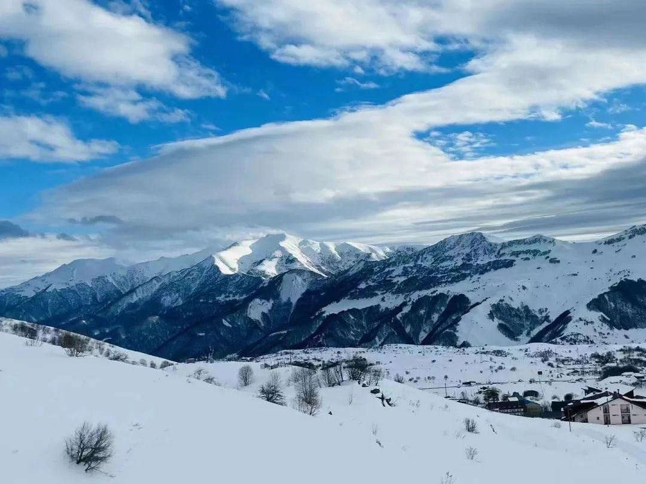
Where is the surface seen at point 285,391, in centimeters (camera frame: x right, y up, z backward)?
(-342, -1365, -5141)

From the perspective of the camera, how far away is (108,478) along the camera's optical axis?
16.1m

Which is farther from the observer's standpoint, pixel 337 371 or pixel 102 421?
pixel 337 371

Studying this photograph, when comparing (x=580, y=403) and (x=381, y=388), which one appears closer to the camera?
(x=381, y=388)

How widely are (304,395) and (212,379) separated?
114 feet

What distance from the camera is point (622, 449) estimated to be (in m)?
38.9

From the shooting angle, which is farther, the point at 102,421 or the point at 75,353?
the point at 75,353

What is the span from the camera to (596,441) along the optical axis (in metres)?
39.3

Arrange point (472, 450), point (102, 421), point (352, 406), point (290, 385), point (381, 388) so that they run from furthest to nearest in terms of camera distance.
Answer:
point (290, 385) > point (381, 388) > point (352, 406) > point (472, 450) > point (102, 421)

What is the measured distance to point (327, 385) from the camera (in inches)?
2069

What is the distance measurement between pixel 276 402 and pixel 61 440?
2246cm

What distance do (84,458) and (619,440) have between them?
40.3m

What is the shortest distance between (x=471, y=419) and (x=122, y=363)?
2399 centimetres

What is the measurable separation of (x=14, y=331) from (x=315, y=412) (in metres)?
56.5

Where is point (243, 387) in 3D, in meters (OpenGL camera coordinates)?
(-9.74, -17.90, -69.06)

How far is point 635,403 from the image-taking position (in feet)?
223

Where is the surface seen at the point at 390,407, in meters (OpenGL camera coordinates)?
(4.58, -11.31, -38.28)

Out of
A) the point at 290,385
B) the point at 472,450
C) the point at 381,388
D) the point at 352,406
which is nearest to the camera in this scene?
the point at 472,450

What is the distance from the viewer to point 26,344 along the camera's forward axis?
3089 centimetres

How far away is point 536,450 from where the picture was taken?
1336 inches

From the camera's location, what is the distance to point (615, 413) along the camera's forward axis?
6725 cm

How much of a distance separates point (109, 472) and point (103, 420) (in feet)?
11.8

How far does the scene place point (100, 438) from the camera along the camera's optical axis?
16.7 meters
